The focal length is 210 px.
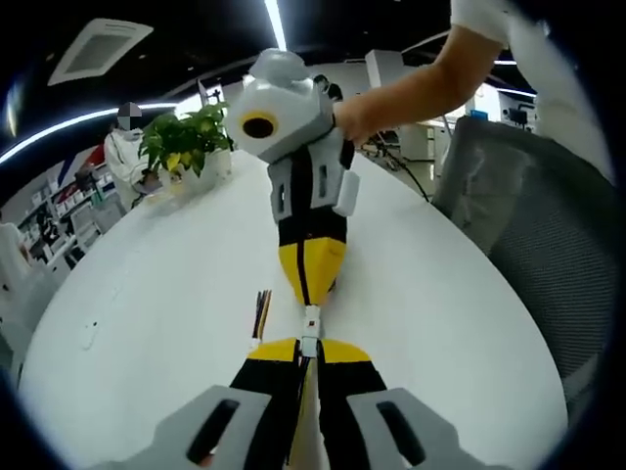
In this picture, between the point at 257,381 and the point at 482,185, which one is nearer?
the point at 257,381

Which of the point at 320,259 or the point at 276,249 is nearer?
the point at 320,259

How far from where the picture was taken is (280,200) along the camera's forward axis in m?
0.18

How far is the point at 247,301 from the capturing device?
0.670ft

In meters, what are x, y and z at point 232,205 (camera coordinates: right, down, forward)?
(-0.182, -0.089, 0.448)

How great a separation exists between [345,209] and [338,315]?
0.309ft

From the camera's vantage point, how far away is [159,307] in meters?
0.21

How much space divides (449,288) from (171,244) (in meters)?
0.46

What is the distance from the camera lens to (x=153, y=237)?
15.90 inches

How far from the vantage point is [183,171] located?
1.732ft

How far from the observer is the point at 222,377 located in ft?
0.44

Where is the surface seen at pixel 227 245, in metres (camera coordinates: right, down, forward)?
(-0.131, 0.003, 0.305)

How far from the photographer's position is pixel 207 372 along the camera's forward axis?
137mm

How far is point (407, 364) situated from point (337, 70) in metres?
5.20

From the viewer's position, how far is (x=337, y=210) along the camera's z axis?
0.14 meters

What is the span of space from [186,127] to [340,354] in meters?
0.69

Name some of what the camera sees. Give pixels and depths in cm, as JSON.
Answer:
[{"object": "counter", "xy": [147, 294], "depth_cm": 23.3}]
